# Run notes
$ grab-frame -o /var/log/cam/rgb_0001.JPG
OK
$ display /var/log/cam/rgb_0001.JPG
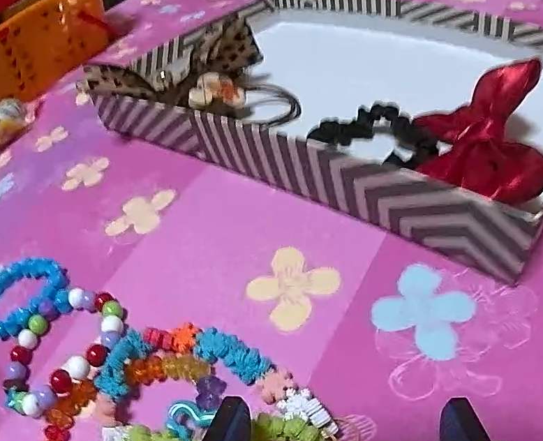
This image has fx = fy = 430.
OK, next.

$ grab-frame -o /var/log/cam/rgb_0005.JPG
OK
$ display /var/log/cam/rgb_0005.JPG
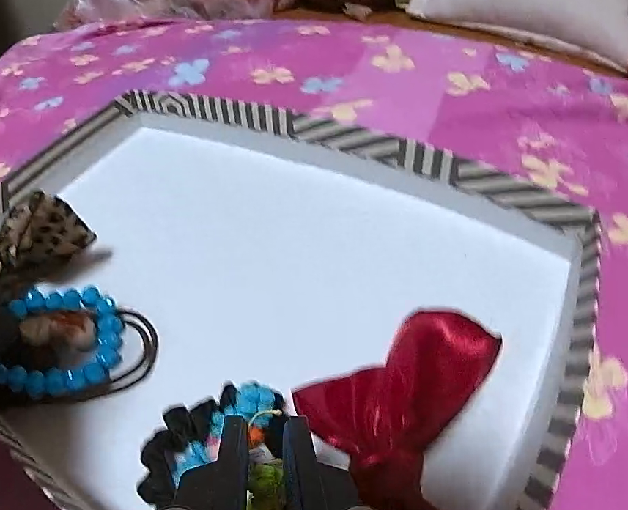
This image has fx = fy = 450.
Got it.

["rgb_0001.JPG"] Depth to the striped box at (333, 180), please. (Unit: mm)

Approximately 184 mm.

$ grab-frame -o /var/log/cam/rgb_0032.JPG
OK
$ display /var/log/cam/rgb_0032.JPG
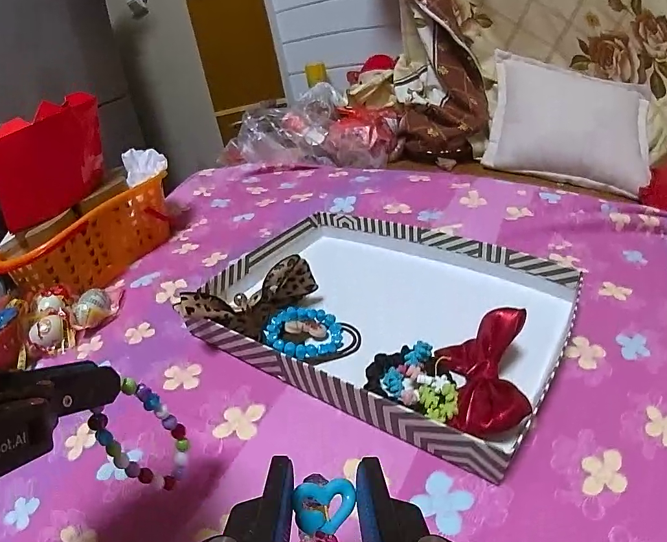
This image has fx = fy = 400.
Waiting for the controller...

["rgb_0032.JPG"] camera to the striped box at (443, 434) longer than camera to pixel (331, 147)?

Nope.

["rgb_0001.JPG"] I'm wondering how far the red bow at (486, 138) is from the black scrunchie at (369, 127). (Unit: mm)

Approximately 68 mm.

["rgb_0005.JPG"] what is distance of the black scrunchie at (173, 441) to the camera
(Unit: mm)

Approximately 147 mm.

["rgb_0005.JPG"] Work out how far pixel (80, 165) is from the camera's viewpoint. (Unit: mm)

Approximately 297 mm.

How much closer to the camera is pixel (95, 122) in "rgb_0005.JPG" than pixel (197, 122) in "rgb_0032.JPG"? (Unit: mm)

1237 mm.

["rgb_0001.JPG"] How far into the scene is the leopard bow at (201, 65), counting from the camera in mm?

Approximately 311 mm.

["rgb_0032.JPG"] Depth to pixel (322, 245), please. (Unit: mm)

Approximately 511 mm.

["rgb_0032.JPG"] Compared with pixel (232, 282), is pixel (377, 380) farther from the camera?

Nope.

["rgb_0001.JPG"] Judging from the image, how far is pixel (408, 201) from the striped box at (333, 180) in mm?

Approximately 37 mm.

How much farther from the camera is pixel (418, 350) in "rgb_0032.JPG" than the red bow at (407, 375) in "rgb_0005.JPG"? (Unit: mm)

137 mm.

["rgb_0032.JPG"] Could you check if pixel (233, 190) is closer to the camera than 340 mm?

Nope.

